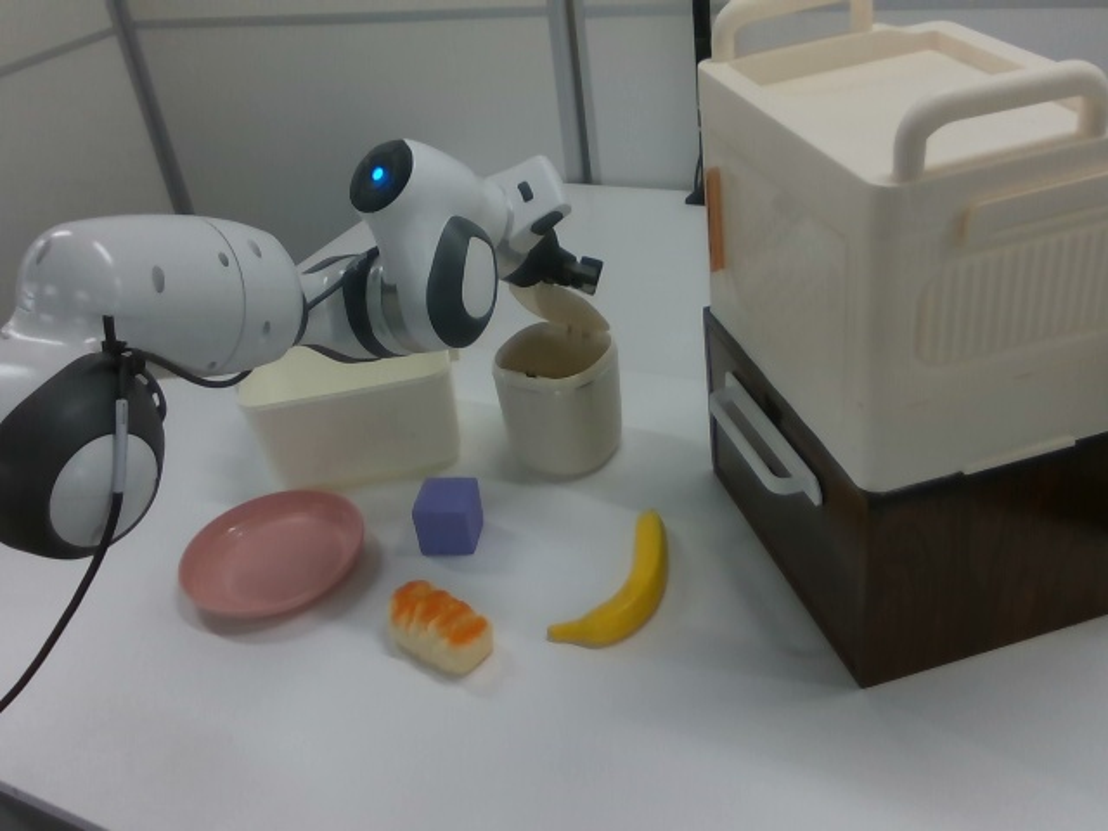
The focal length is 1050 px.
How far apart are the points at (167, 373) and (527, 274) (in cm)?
44.3
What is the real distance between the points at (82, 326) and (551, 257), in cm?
52.3
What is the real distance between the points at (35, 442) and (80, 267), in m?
0.119
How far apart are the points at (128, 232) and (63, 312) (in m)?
0.064
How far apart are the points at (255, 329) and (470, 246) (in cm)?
25.2
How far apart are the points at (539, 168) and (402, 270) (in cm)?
18.7
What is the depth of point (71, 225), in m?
0.633
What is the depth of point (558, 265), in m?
1.061
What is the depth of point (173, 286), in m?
0.645
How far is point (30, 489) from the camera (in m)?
0.549
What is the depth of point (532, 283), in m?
1.059
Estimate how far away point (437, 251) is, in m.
0.887
